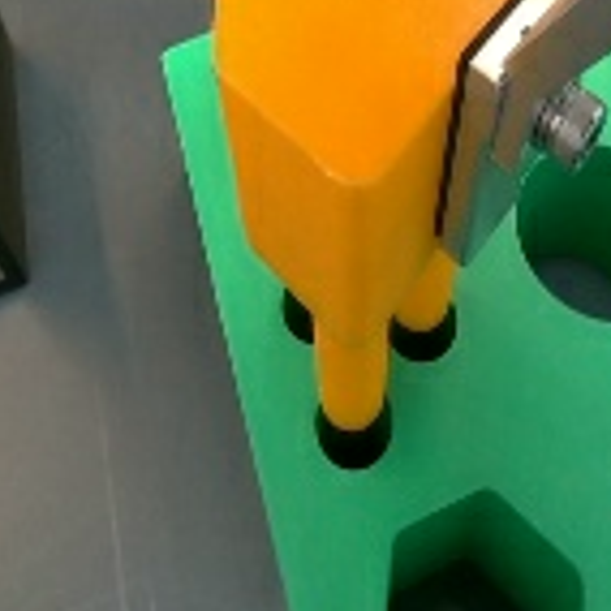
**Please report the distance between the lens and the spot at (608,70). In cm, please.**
Somewhere near 23.6 centimetres.

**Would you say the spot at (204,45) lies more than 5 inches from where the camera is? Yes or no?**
yes

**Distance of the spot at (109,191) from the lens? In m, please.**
0.297 metres from the camera.

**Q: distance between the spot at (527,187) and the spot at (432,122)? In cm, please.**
About 13.4 centimetres.

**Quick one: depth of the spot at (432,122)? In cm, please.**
10.6 centimetres or so.

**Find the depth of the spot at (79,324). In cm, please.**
It's 27.1 centimetres away.

